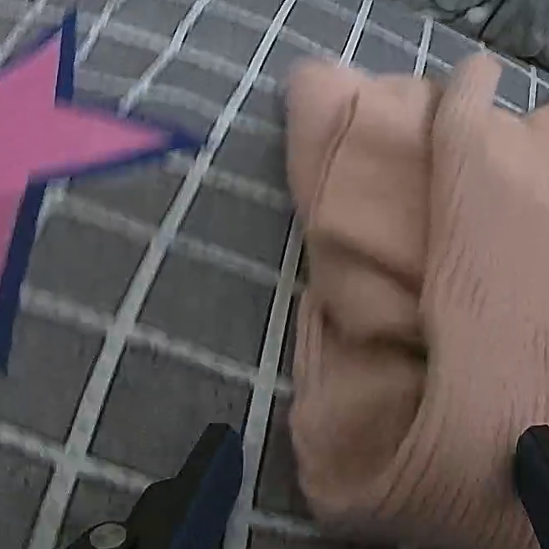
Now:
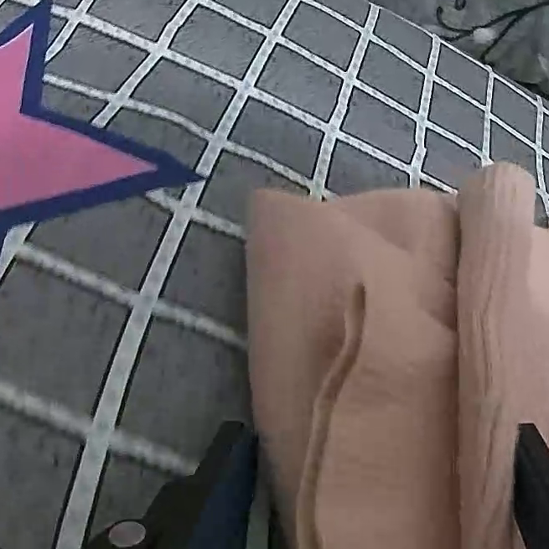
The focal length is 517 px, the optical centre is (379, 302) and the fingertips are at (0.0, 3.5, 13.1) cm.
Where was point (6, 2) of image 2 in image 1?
[36, 13]
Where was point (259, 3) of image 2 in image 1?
out of view
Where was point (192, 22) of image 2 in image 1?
[202, 19]
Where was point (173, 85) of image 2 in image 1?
[188, 70]
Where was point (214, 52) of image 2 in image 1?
[223, 43]
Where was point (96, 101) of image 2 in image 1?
[121, 89]
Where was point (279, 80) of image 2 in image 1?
[282, 65]
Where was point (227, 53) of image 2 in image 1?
[234, 43]
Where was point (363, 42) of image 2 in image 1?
[357, 27]
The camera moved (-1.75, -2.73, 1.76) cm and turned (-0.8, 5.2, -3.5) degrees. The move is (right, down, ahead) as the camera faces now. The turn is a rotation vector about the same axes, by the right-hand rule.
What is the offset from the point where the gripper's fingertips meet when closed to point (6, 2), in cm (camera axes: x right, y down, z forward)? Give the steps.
In image 1: (36, 13)
Lens distortion: too large to triangulate
Depth by eye ≈ 15.2 cm
Right of the camera ≈ -16.3 cm
Down from the camera ≈ -13.1 cm
Offset = (right, down, depth) − fingertips = (-16.3, -13.1, 15.2) − (0.0, 3.5, 13.1) = (-16.3, -16.6, 2.1) cm
Between the fingers? no
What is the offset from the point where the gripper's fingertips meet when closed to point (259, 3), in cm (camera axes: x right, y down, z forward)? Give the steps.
In image 1: out of view, so can't triangulate
Depth by eye ≈ 21.7 cm
Right of the camera ≈ -5.8 cm
Down from the camera ≈ -14.6 cm
Offset = (right, down, depth) − fingertips = (-5.8, -14.6, 21.7) − (0.0, 3.5, 13.1) = (-5.8, -18.1, 8.6) cm
Between the fingers? no
